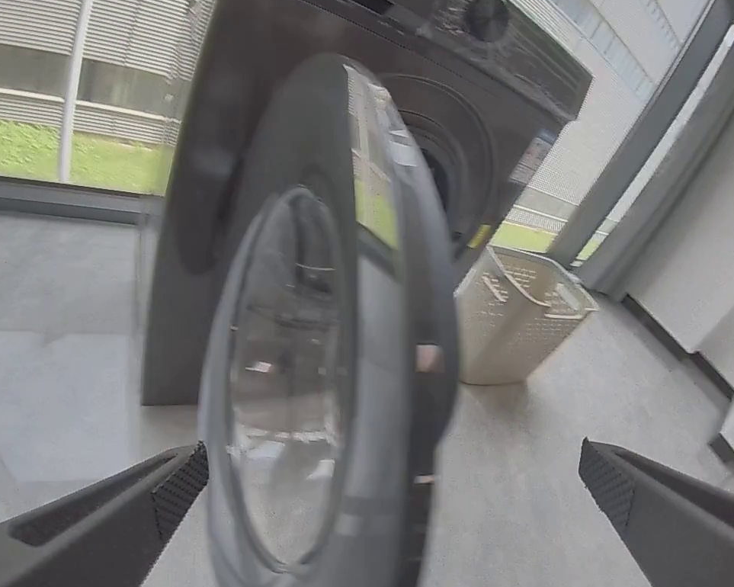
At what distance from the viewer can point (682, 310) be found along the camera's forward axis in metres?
2.087

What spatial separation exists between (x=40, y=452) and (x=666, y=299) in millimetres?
2957

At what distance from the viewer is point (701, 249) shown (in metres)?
1.937

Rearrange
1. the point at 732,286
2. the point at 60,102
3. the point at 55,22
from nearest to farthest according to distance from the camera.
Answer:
the point at 55,22 → the point at 60,102 → the point at 732,286

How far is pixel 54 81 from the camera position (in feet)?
2.421

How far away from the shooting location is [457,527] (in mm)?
778

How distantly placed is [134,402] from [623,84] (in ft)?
7.227

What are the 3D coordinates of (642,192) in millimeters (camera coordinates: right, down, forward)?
(1616, -561, 1959)

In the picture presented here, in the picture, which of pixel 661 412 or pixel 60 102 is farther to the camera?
pixel 661 412

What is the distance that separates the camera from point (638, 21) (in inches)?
49.16

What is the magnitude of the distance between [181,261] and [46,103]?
0.759 metres

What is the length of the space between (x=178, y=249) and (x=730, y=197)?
9.012ft

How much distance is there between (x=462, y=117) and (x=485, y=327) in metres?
0.673

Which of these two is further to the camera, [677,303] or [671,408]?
[677,303]

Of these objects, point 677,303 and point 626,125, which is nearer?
point 626,125

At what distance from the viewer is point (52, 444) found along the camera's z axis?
552 millimetres

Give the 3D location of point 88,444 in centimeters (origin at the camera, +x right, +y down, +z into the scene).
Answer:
(-47.8, 27.0, 58.6)

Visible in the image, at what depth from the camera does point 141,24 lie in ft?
2.434

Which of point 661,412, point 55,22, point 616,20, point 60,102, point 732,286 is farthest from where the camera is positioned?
point 732,286

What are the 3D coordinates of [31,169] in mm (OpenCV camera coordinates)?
(-922, -311, 856)

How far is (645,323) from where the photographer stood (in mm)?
2293

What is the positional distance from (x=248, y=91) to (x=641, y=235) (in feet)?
8.100

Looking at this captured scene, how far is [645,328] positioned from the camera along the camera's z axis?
2296 mm
